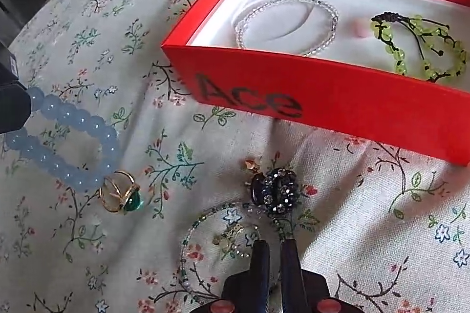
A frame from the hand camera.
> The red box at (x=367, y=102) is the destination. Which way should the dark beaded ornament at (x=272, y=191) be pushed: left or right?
Right.
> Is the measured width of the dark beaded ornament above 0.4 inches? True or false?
True.
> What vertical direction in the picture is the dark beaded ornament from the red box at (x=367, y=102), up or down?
Down.
